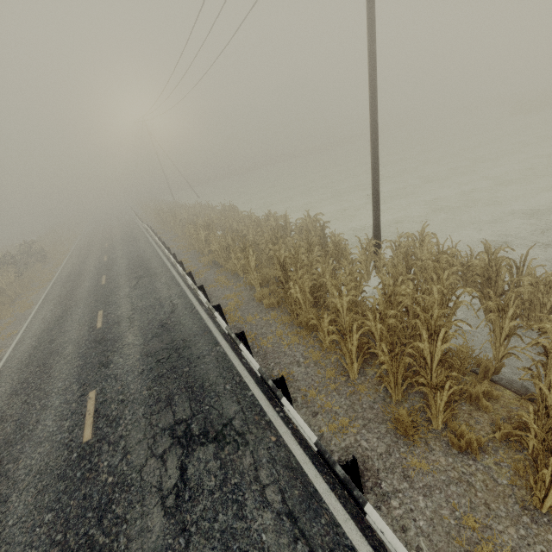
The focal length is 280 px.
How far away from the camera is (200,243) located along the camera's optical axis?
54.2 ft

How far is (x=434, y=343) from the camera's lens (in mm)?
4855

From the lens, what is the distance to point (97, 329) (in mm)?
10906

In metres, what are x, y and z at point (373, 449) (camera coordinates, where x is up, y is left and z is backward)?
(-3.01, -1.68, -4.78)

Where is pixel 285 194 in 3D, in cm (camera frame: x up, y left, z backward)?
(940, -104, -3184)

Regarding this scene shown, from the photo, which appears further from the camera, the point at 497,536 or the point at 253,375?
the point at 253,375

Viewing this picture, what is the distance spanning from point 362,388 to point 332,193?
22.9 meters

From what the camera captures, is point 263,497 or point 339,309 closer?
point 263,497

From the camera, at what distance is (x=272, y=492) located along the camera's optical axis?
439 centimetres

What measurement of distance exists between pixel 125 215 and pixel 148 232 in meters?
22.6

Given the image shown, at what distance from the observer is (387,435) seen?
4.92 meters

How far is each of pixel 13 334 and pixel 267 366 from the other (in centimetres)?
1373

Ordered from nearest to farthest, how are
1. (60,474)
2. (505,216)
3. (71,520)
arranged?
(71,520), (60,474), (505,216)

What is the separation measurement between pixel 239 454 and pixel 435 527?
3130 millimetres

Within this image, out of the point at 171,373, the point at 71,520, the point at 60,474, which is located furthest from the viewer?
the point at 171,373

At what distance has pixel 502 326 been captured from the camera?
545 centimetres

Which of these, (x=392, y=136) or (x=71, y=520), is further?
(x=392, y=136)

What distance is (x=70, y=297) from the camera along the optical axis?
1519 centimetres

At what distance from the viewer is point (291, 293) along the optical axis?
848cm

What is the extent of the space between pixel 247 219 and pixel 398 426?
1572 centimetres

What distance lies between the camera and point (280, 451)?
16.3 ft

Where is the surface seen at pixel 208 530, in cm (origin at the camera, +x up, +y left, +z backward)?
(-380, 101, -412)
